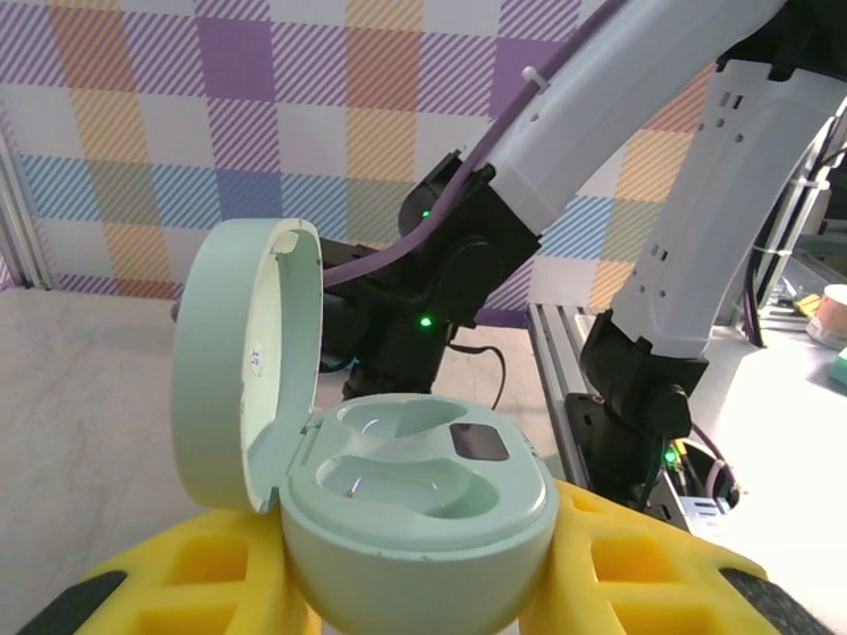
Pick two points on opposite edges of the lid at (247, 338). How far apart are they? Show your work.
Physical size ≈ 3.7 cm
Edges: (233, 508), (257, 220)
Size in the image = sqrt((257 - 233)^2 + (508 - 220)^2) = 289 px
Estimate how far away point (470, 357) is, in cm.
62.8
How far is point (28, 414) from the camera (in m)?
0.494
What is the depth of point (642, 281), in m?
0.385
